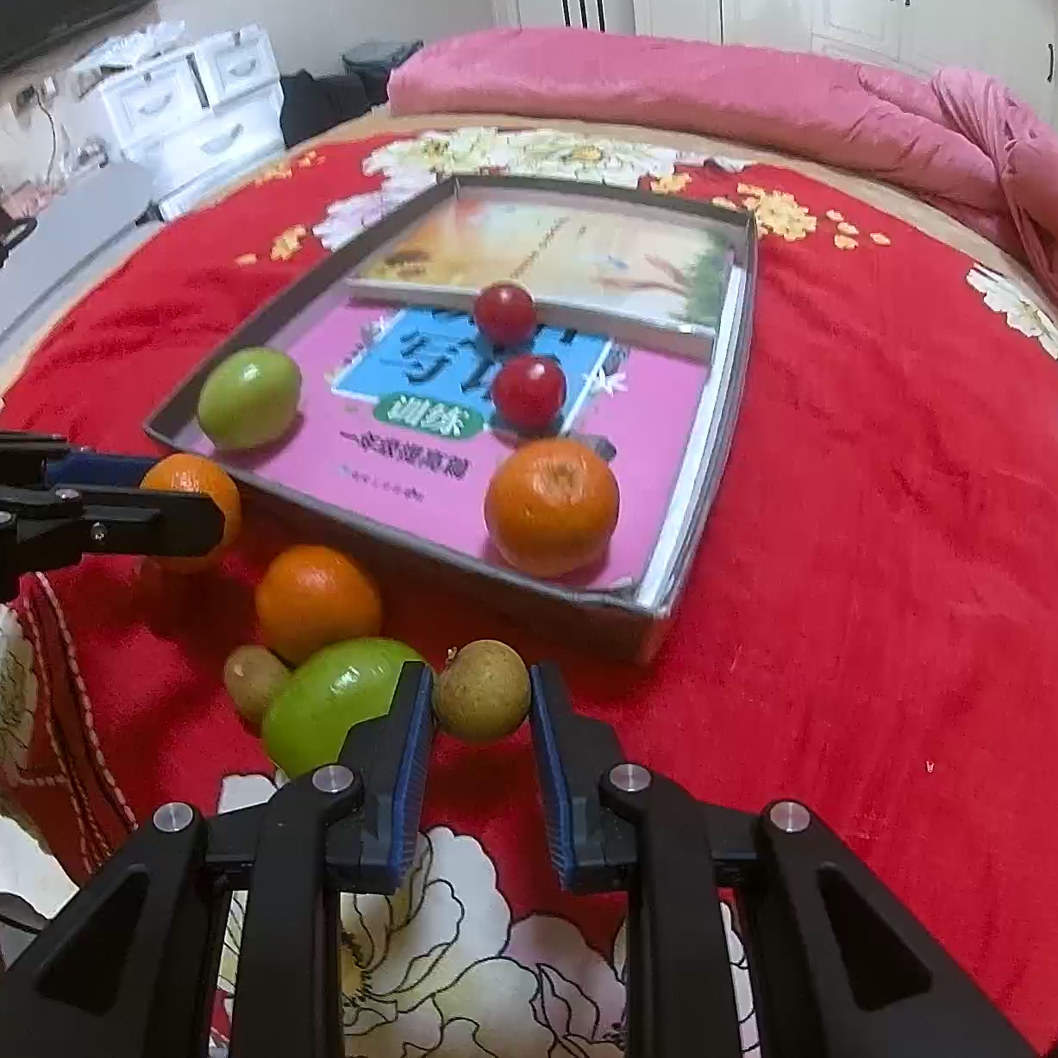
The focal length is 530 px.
For the brown fruit, the width is 0.021 m.
The range from the camera to the blanket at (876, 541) is 0.159 m.
The photo places the brown fruit at a depth of 0.106 m.
The distance of the blanket from the brown fruit at (481, 689) is about 0.160 m.
